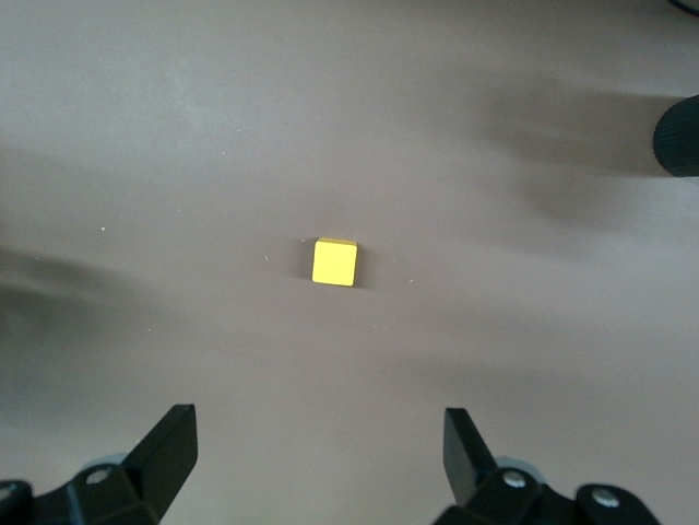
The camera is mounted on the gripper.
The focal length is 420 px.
[INFO] the block @ column 333, row 261 offset from fingertips along pointing direction (centimeters): 35
[INFO] EE-frame vertical error the block @ column 333, row 261 (centimeters): 2 up
